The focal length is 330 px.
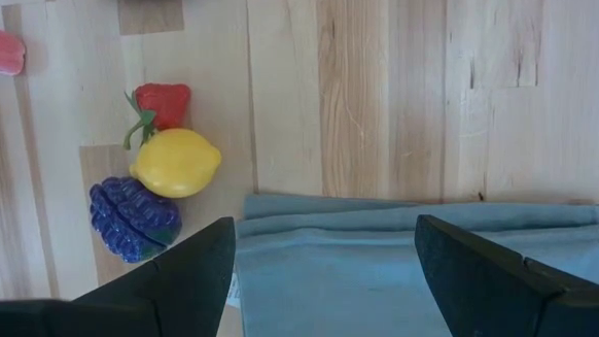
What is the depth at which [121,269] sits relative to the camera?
252 mm

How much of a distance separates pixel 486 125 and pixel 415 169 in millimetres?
50

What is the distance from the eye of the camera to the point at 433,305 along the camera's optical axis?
0.699 ft

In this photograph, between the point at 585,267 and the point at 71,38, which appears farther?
the point at 71,38

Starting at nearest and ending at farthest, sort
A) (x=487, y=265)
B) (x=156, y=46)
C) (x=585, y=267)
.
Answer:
(x=487, y=265), (x=585, y=267), (x=156, y=46)

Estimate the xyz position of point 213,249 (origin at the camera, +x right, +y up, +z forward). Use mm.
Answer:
(-22, -21, 84)

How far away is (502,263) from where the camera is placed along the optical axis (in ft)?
0.231

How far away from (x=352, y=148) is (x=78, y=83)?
0.198 m

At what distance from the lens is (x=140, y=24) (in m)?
0.221

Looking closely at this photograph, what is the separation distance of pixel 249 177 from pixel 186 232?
0.063m

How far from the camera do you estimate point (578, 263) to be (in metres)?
0.189

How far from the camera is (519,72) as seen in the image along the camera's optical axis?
20.1cm

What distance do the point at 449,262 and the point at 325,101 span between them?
0.148 metres

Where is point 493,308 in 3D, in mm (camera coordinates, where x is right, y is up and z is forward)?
(41, -30, 71)

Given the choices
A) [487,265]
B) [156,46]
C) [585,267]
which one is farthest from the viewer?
[156,46]

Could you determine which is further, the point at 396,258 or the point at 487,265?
the point at 396,258

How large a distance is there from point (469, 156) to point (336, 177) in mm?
86

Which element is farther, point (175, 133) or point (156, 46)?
point (156, 46)

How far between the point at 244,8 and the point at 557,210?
0.749 feet

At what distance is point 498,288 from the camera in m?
0.069

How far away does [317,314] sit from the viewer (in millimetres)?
226

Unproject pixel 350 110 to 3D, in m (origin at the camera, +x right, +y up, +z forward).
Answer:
(0.033, 0.037, 0.216)

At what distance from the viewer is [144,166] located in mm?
199
